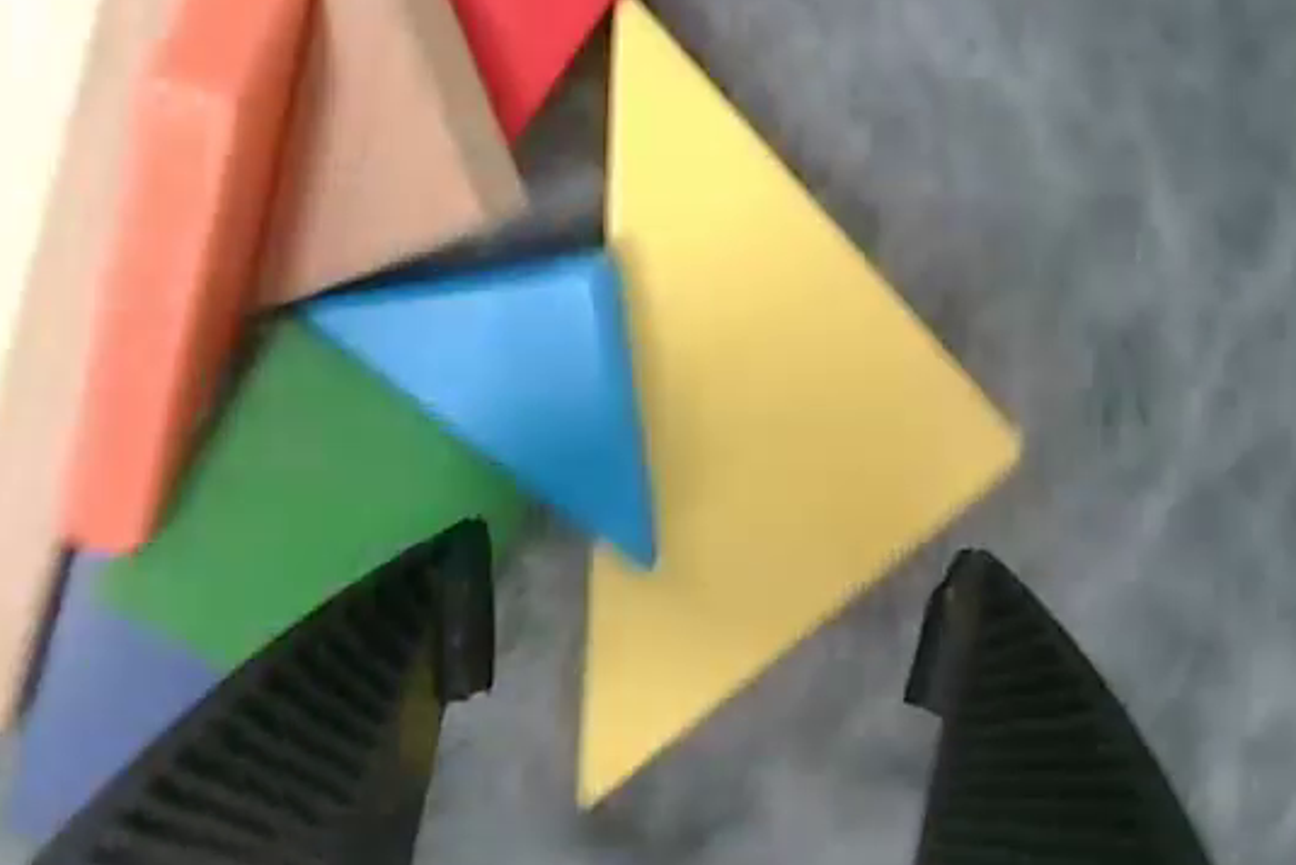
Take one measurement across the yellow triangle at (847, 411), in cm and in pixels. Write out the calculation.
Real size ≈ 3.9 cm
Edge pixels: (643, 402), (1003, 419)
Apparent size = √((1003 − 643)² + (419 − 402)²) = 360 px
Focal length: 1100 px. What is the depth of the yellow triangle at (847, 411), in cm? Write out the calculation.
Depth = focal length × real size ÷ apparent size = 1100 × 3.9 ÷ 360 = 11.9 cm
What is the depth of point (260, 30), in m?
0.099
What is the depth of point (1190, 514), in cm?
13.7
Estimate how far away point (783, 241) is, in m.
0.116
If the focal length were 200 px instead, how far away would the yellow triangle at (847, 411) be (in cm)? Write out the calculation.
Depth = focal length × real size ÷ apparent size = 200 × 3.9 ÷ 360 = 2.2 cm
